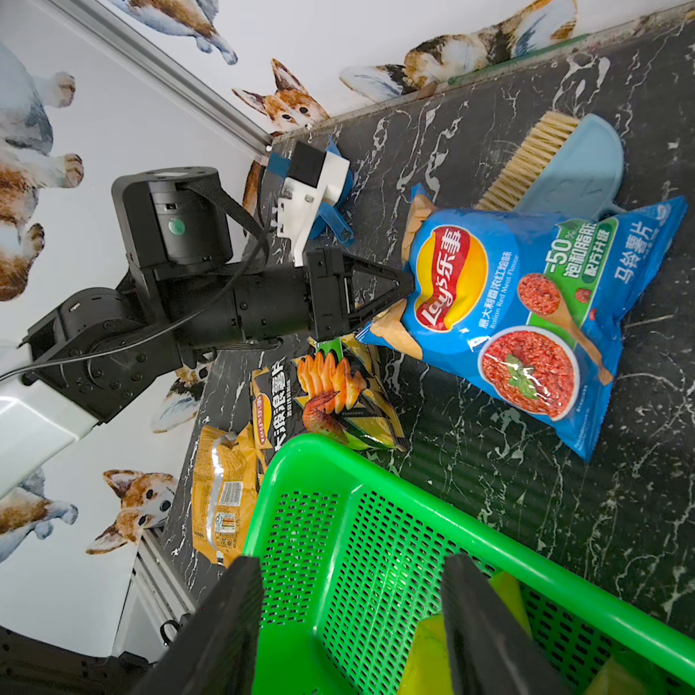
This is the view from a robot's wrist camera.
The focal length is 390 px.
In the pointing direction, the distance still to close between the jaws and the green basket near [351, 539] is 23 cm.
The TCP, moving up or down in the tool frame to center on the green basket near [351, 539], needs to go 27 cm down.
